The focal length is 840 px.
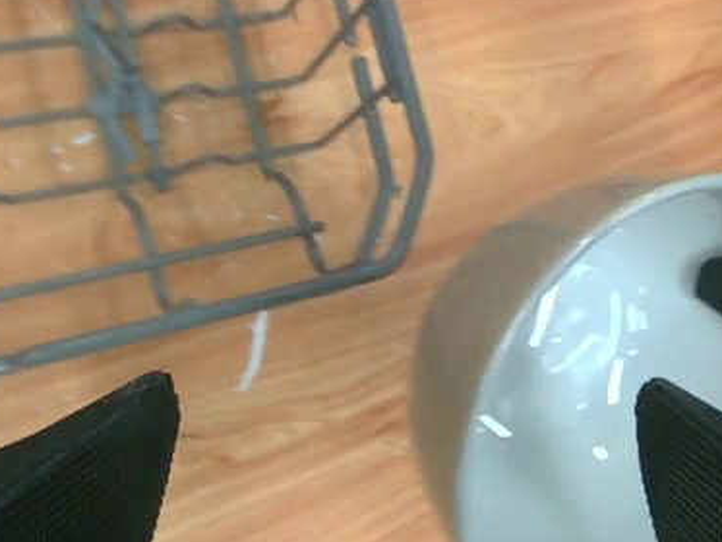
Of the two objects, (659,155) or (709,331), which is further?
(659,155)

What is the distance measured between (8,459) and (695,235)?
0.163m

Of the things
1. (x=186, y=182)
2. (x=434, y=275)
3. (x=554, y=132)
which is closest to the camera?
(x=186, y=182)

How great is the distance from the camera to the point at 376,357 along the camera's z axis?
36.2 cm

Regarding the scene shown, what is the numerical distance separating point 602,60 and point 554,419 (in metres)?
0.257

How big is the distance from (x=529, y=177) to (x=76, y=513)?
328 mm

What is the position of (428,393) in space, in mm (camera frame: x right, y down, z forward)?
(14, 26, 176)

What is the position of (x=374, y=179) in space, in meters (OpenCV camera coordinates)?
(0.006, -0.040, 0.372)

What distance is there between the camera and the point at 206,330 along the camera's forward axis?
33.9 centimetres

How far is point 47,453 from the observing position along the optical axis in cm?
10.4

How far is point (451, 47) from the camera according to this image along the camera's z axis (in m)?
0.394

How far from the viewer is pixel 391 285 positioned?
369mm

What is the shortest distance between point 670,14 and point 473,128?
143 mm

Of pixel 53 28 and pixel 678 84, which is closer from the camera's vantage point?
pixel 53 28

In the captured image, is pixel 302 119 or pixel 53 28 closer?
pixel 53 28

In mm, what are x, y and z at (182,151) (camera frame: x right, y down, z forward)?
(-72, -48, 344)

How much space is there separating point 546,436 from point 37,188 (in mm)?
214

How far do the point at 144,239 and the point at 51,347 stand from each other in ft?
0.178

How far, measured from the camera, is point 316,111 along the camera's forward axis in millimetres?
366

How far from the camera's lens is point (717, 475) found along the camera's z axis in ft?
0.333

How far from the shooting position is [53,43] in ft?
1.081

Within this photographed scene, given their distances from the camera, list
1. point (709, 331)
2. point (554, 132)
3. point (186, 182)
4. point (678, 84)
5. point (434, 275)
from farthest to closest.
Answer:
point (678, 84) → point (554, 132) → point (434, 275) → point (186, 182) → point (709, 331)

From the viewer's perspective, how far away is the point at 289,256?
13.97 inches
